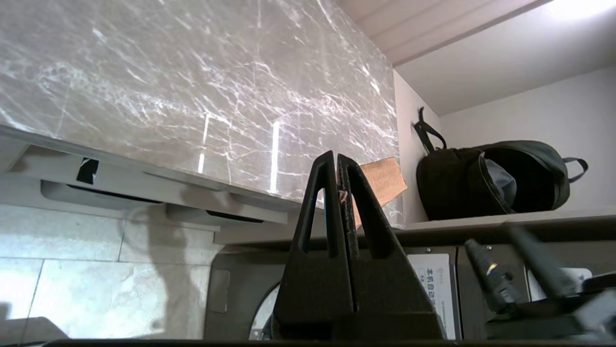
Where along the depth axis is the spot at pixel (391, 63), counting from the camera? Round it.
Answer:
The camera is 105 cm from the spot at pixel (391, 63).
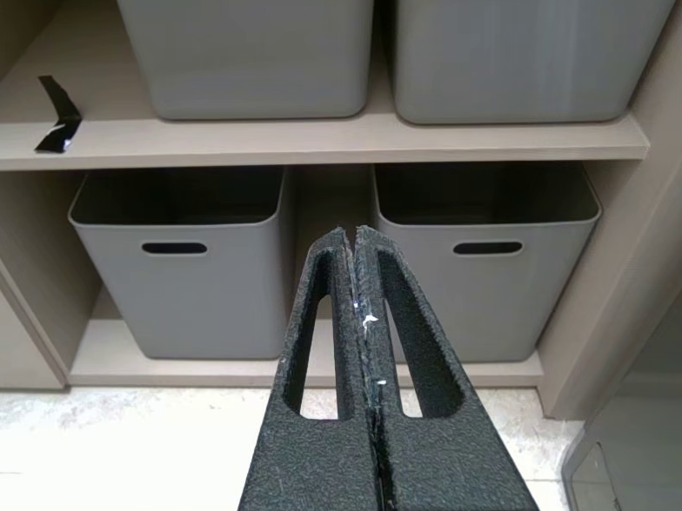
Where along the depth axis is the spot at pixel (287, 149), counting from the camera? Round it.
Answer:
The camera is 60 cm from the spot at pixel (287, 149).
